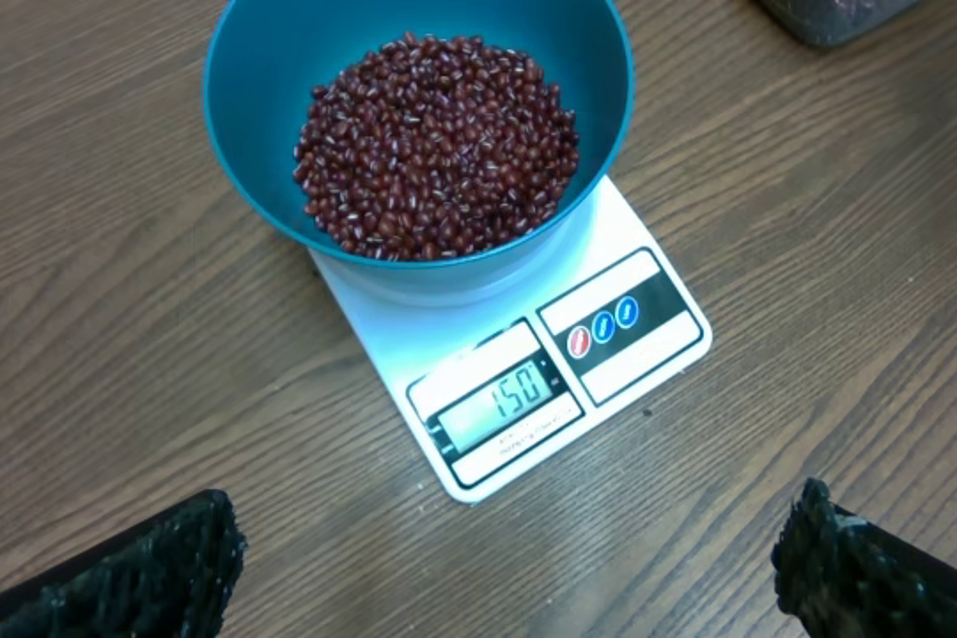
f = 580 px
<question>For this frame, decide whether the end effector is aligned with the display at column 518, row 390 to within 4 centimetres.</question>
<answer>No.</answer>
<question>From the fingertips, how far forward (along the gripper axis) is the display at column 518, row 390? No need to be exact.</question>
<answer>The forward offset of the display at column 518, row 390 from the gripper's fingertips along the gripper's pointing direction is 16 centimetres.</answer>
<question>how far is the round blue bowl at column 256, row 107 away from the gripper tips
No need to be exact.</question>
<answer>Straight-line range from the fingertips to the round blue bowl at column 256, row 107: 23 centimetres.</answer>
<question>Should the TCP slide left or right to align with the white kitchen scale at column 635, row 328?</question>
<answer>Horizontally, the white kitchen scale at column 635, row 328 is offset from the gripper to the right.</answer>
<question>Is the gripper going to be short of the white kitchen scale at column 635, row 328 even after moving 38 centimetres in the direction it points?</question>
<answer>No.</answer>
